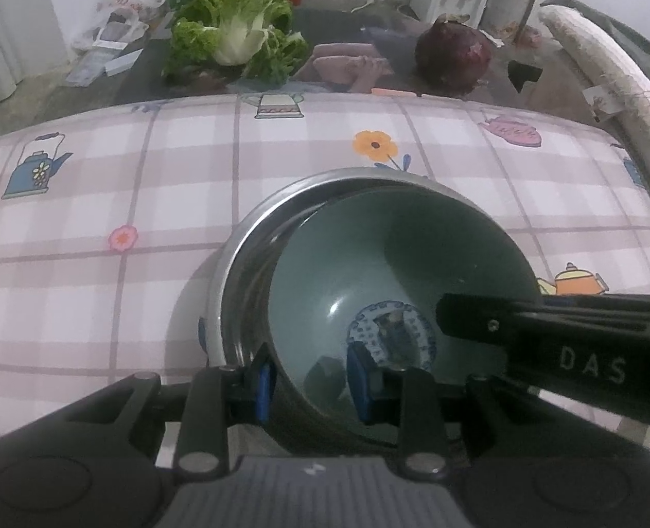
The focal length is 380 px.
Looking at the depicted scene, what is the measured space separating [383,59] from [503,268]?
1.297 ft

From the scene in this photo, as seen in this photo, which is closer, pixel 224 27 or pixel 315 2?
pixel 224 27

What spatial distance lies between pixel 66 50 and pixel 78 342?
148.0 centimetres

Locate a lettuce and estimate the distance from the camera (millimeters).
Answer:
(232, 34), 366 millimeters

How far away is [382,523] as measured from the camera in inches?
1.84

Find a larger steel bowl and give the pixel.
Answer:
(325, 178)

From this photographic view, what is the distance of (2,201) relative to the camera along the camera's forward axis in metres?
0.230

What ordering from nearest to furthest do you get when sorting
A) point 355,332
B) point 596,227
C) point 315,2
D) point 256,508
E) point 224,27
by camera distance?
point 256,508, point 355,332, point 596,227, point 224,27, point 315,2

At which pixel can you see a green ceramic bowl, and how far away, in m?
[387, 260], 0.187 m

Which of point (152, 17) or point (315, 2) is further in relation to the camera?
point (315, 2)

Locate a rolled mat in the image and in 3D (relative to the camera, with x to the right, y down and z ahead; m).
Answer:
(618, 80), at (0.419, -0.257, 0.375)

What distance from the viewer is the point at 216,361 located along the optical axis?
150mm

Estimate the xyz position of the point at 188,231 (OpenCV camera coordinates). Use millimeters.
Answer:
(-88, -21, 236)

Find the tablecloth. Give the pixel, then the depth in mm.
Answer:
[104, 301], 205 mm

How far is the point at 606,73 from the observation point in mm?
396

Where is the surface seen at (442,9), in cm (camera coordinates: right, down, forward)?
(53.9, -114.0, 138.5)

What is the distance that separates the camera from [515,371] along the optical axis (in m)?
0.106

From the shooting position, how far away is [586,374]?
8.0 centimetres

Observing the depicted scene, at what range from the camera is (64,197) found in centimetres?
23.9

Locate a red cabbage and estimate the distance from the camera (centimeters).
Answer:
(454, 54), 39.1 centimeters

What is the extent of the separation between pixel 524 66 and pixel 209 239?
735 mm

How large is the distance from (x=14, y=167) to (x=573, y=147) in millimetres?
557

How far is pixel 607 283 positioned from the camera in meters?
0.256
